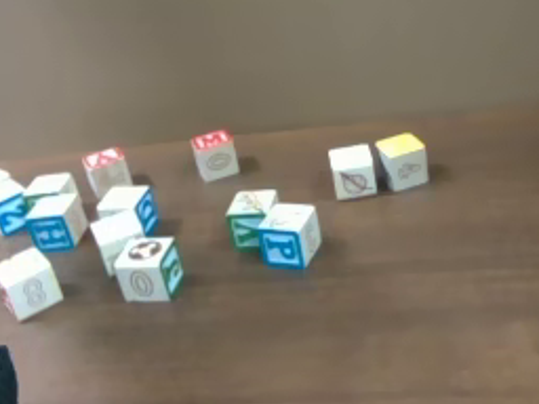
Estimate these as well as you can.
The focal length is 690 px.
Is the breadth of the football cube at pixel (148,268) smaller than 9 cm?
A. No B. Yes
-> B.
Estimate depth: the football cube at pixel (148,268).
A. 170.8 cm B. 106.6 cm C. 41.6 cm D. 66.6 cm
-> C.
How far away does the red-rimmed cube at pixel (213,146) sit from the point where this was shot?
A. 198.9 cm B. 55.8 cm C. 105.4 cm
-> B.
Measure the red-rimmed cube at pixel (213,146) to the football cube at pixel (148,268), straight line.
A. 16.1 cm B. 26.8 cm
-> A.
